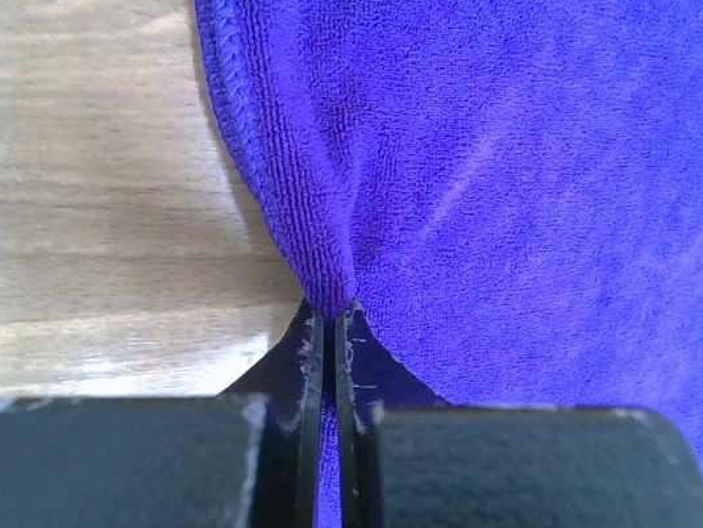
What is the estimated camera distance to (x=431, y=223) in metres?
0.156

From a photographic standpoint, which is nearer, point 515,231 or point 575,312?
point 515,231

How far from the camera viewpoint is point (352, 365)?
0.095 meters

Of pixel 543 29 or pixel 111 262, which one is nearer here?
pixel 111 262

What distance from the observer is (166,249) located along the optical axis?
13.1 cm

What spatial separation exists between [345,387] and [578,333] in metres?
0.145

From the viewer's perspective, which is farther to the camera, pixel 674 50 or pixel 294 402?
pixel 674 50

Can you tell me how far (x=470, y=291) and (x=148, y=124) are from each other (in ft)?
0.363

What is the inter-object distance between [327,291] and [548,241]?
8.9 centimetres

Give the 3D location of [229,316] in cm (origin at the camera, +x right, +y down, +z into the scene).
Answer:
(-3.4, 1.5, 14.4)

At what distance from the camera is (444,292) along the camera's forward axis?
168 mm

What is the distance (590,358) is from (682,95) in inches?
4.05

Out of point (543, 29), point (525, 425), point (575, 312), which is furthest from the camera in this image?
point (575, 312)

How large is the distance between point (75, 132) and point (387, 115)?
0.078 metres

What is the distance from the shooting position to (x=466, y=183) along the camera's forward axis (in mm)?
157

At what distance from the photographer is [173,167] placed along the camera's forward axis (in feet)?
0.408

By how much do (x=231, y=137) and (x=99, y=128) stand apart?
0.030m

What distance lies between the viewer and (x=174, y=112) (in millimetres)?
120

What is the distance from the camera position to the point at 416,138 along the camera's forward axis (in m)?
0.146

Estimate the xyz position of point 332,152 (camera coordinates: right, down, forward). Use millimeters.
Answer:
(-5, -30, 135)

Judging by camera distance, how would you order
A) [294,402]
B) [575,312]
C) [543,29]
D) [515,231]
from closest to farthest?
[294,402], [543,29], [515,231], [575,312]

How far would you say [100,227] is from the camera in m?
0.122

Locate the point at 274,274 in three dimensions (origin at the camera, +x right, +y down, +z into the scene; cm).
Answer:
(-2.2, 0.3, 14.6)
